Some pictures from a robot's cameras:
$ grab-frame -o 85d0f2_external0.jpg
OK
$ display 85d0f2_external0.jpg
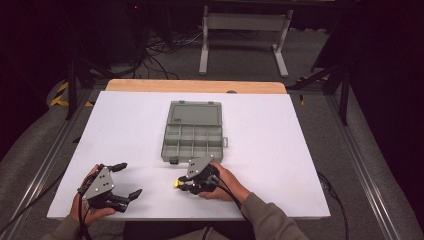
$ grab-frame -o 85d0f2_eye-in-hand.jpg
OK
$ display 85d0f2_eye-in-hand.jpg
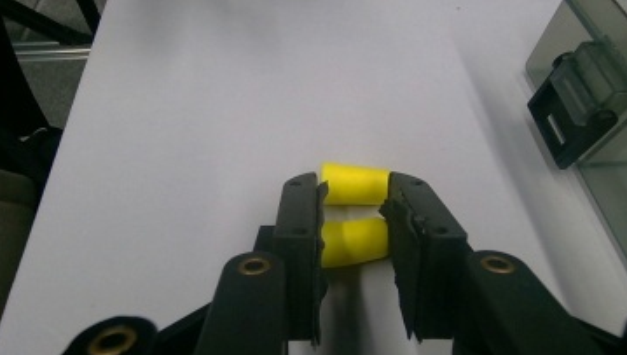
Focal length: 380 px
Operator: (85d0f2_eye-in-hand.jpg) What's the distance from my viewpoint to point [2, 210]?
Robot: Roughly 17.5 centimeters from the viewpoint.
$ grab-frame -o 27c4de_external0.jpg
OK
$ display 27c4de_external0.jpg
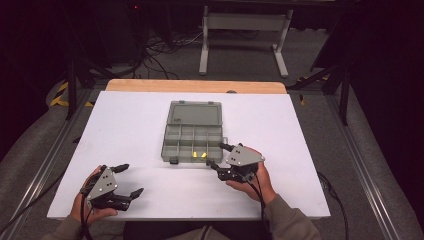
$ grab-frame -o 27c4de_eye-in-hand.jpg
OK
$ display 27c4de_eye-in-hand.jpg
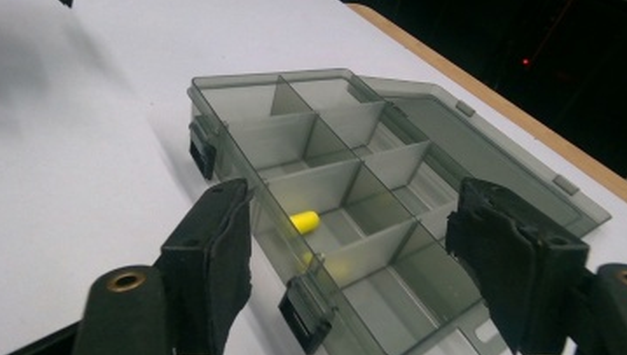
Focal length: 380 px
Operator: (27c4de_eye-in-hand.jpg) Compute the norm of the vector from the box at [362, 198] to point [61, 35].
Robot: approx 28.6 centimeters
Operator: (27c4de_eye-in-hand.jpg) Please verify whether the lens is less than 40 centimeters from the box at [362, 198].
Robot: yes
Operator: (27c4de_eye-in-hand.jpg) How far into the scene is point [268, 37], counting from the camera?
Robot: Approximately 41.8 centimeters.
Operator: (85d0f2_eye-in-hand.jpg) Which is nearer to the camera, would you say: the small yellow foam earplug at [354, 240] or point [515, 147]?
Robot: Closer: the small yellow foam earplug at [354, 240]
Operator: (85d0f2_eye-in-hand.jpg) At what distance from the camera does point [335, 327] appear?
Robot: 9.9 centimeters.
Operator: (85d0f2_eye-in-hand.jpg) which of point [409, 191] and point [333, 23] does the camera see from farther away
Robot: Probably point [333, 23].
